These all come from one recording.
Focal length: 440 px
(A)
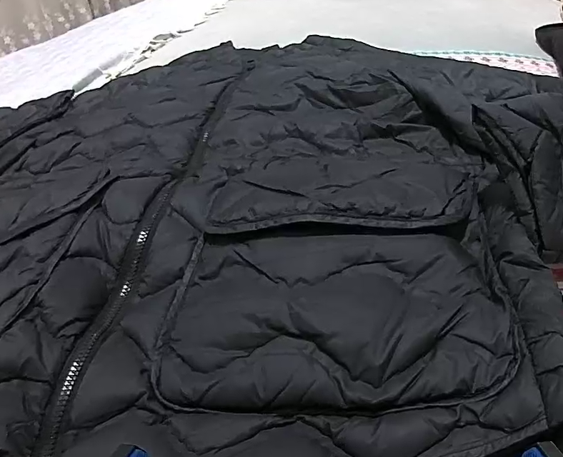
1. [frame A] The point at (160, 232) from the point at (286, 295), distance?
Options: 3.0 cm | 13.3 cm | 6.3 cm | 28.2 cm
13.3 cm
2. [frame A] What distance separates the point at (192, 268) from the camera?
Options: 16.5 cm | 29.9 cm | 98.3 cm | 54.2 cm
29.9 cm
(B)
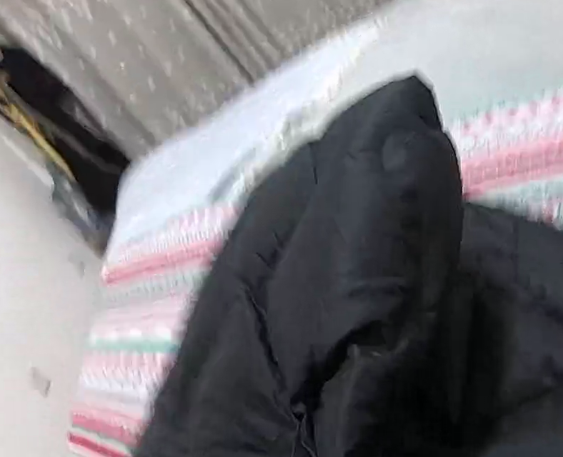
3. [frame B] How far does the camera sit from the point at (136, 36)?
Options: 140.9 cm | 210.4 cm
210.4 cm
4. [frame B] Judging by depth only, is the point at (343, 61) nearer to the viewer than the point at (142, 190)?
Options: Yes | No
Yes
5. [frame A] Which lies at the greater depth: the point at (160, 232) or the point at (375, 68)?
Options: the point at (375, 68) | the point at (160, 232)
the point at (375, 68)
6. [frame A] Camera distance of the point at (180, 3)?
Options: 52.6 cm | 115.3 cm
115.3 cm
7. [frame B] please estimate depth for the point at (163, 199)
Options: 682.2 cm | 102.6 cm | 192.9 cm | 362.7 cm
102.6 cm
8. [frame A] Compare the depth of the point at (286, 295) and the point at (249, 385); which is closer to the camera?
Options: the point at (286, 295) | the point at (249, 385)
the point at (249, 385)
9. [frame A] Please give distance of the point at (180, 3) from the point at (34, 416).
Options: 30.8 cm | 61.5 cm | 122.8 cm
122.8 cm
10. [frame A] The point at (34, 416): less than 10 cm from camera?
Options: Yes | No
No
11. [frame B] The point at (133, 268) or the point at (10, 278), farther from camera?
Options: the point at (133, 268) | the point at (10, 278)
the point at (10, 278)
